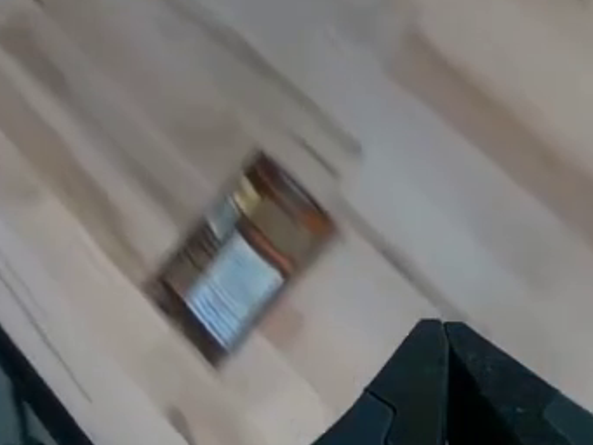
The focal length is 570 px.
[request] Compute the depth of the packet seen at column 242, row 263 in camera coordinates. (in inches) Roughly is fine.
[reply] Depth: 15 in.
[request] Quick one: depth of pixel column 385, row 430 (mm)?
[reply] That's 62 mm.
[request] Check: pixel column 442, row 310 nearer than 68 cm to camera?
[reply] yes
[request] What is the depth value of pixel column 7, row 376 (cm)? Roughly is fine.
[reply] About 44 cm.
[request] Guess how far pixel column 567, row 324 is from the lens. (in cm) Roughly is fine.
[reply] Estimated at 30 cm.
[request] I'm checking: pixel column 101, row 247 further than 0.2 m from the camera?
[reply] yes
